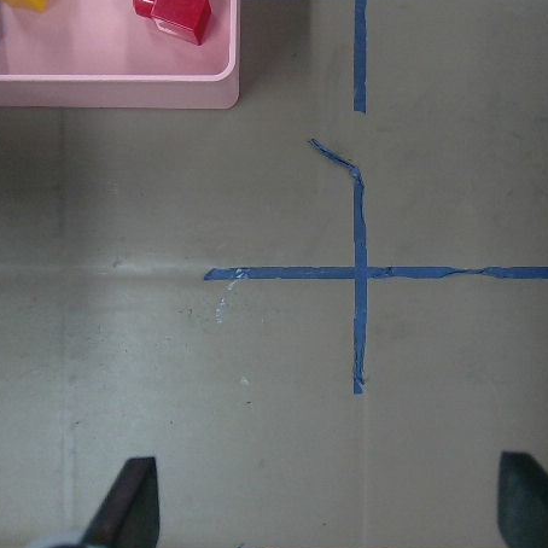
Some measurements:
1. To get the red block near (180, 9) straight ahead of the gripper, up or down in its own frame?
up
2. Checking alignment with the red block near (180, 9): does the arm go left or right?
left
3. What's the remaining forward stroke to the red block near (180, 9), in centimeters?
approx. 30.5 cm
